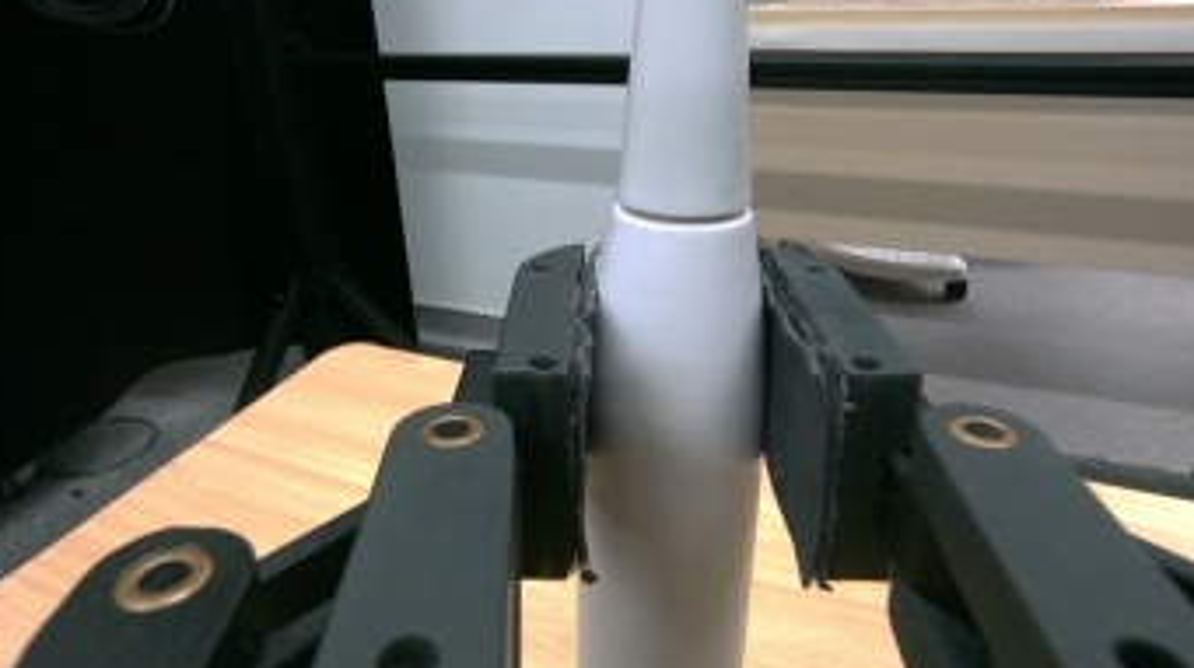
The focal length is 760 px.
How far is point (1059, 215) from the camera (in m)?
1.238
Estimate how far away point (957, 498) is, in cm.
6.1
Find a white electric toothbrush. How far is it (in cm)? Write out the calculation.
Pixel: (674, 456)
Edge pixels: (602, 260), (759, 266)
Size in the image = sqrt((759 - 602)^2 + (266 - 260)^2) = 157 px
True size: about 1.9 cm
Distance from the camera = focal length * true size / size in the image = 760 * 1.9 / 157 = 9.2 cm
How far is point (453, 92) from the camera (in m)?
1.533
